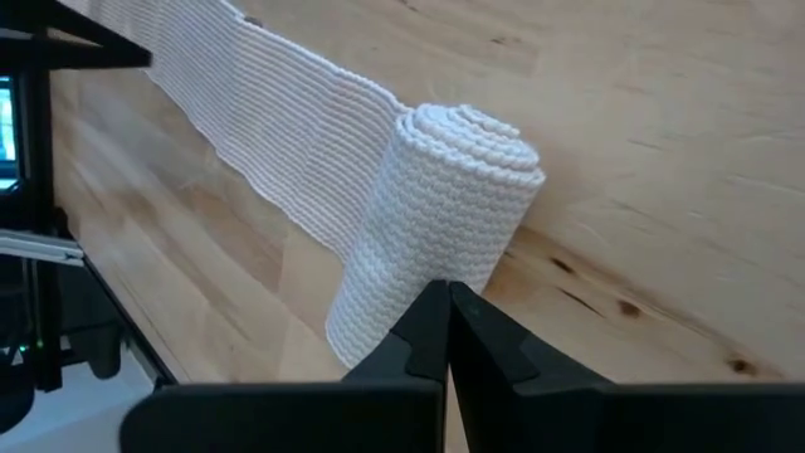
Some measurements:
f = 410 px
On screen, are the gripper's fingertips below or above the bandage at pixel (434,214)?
below

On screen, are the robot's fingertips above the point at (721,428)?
yes

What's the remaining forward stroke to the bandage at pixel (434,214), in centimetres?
0.8

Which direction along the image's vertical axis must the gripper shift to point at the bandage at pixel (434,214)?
up

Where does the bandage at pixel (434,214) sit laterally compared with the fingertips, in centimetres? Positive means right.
-0.4

